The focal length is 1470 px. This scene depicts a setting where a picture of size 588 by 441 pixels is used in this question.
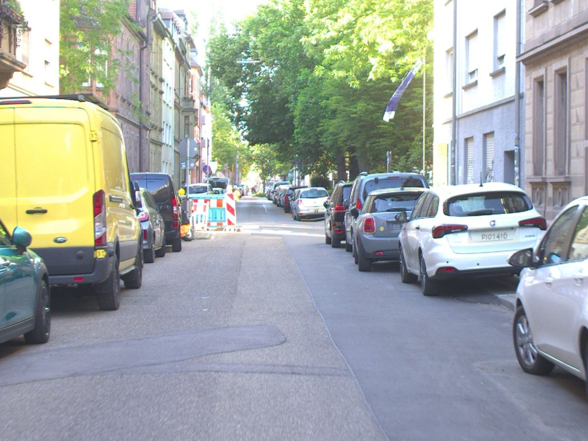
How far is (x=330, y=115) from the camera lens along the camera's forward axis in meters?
79.1

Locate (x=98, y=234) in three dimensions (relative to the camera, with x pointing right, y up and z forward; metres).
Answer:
(-2.20, -0.16, 16.55)

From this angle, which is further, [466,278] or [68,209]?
[466,278]

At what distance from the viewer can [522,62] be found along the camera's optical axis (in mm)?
32933

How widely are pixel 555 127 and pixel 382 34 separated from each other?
20.7m

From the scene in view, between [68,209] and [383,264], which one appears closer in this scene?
[68,209]

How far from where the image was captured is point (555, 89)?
29.8 m

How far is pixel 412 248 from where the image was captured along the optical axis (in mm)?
23425

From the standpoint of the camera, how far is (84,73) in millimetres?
57391

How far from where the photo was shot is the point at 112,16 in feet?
191

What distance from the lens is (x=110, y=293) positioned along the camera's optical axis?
17207 mm

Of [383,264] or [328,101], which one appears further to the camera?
[328,101]

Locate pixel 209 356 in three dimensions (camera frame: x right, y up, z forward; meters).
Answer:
(-0.73, -1.18, 12.75)

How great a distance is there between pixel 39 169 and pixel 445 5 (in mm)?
36385

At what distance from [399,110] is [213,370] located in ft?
172

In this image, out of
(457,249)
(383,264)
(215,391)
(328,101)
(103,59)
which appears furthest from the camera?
(328,101)

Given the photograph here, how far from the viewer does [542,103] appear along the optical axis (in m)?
30.5

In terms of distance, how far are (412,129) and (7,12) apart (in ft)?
143

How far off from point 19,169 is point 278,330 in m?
3.73

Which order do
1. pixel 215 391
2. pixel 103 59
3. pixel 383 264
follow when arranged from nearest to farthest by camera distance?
1. pixel 215 391
2. pixel 383 264
3. pixel 103 59

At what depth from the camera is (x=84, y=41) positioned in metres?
55.9

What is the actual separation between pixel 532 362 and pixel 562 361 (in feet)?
3.29

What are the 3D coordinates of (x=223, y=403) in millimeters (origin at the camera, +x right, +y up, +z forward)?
(-483, -1237, 10000)
